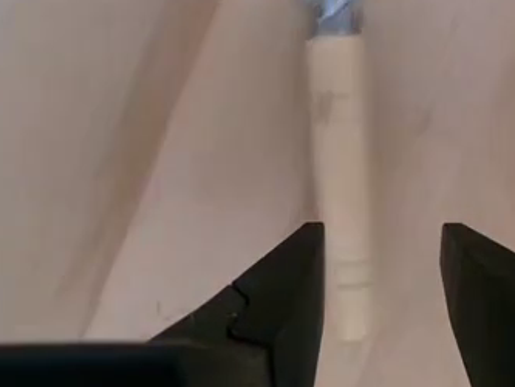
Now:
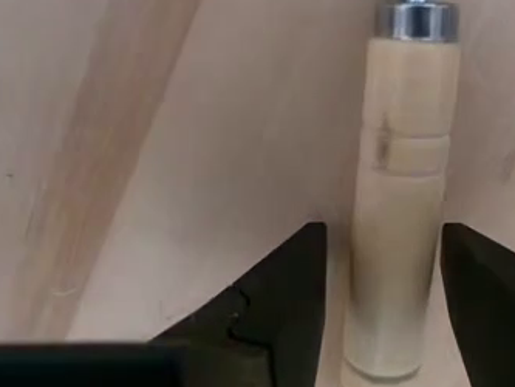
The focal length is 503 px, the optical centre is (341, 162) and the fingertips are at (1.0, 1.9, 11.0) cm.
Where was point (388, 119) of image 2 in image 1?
[324, 92]
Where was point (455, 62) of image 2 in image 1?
[361, 48]
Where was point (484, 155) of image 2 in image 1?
[403, 124]
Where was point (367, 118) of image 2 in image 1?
[312, 93]
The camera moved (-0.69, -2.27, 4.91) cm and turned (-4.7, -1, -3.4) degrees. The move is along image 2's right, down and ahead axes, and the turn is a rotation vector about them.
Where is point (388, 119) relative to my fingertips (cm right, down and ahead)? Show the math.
In image 1: (324, 92)
Lens distortion: small
Corrected for the turn = (324, 92) rotated by (4.7, 1, 3.4) degrees = (338, 49)
Shift in y = 49 − 119 = -70 px
Pixels from centre = 49 − 162 = -113 px
Depth = (focal length × move down − pixels from centre × move ahead) ÷ shift = (503 × (-2.27) − (-113) × 4.91) ÷ (-70) = (-1141.81 − (-554.83)) ÷ (-70) = -586.98 ÷ (-70) = 8.4 cm
Right of the camera = (x − centre x) × depth ÷ focal length = (388 − 341) × 8.4 ÷ 503 = 0.8 cm
Down from the camera = (y − centre y) × depth ÷ focal length = (119 − 162) × 8.4 ÷ 503 = -0.7 cm
Offset = (right, down, depth) − fingertips = (0.8, -0.7, 8.4) − (1.0, 1.9, 11.0) = (-0.2, -2.6, -2.6) cm
Between the fingers? no
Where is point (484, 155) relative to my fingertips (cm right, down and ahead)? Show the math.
In image 1: (403, 124)
Lens distortion: small
Corrected for the turn = (403, 124) rotated by (4.7, 1, 3.4) degrees = (416, 86)
Shift in y = 86 − 155 = -69 px
Pixels from centre = 86 − 162 = -76 px
Depth = (focal length × move down − pixels from centre × move ahead) ÷ shift = (503 × (-2.27) − (-76) × 4.91) ÷ (-69) = (-1141.81 − (-373.16)) ÷ (-69) = -768.65 ÷ (-69) = 11.1 cm
Right of the camera = (x − centre x) × depth ÷ focal length = (484 − 341) × 11.1 ÷ 503 = 3.2 cm
Down from the camera = (y − centre y) × depth ÷ focal length = (155 − 162) × 11.1 ÷ 503 = -0.2 cm
Offset = (right, down, depth) − fingertips = (3.2, -0.2, 11.1) − (1.0, 1.9, 11.0) = (2.2, -2.1, 0.1) cm
Between the fingers? no
